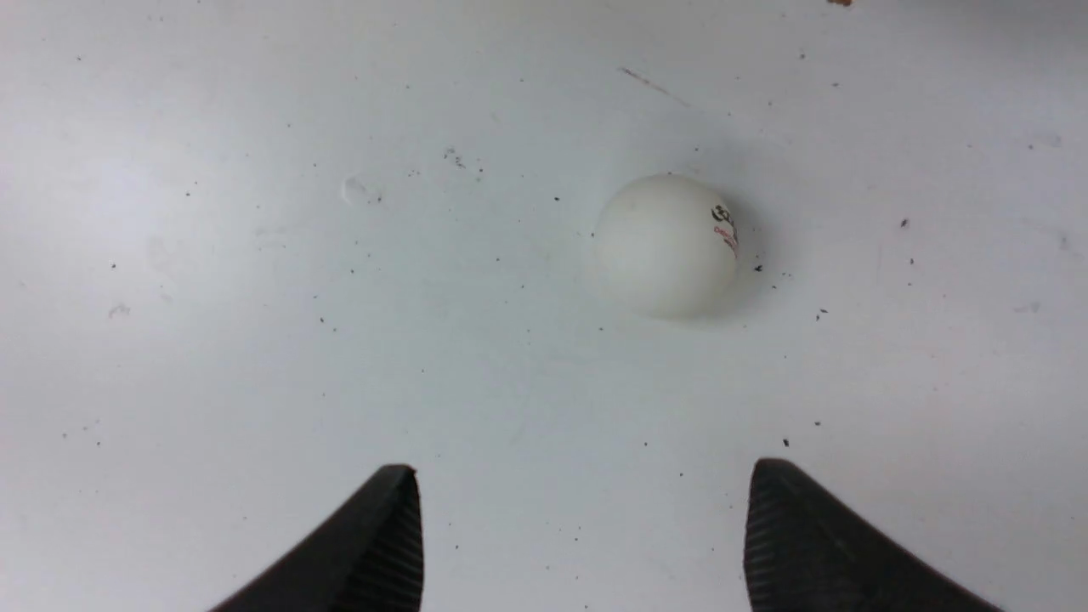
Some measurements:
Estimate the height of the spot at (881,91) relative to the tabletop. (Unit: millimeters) 0 mm
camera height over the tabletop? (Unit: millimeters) 239 mm
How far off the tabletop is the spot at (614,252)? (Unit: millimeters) 29 mm
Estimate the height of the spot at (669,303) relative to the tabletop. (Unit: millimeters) 29 mm
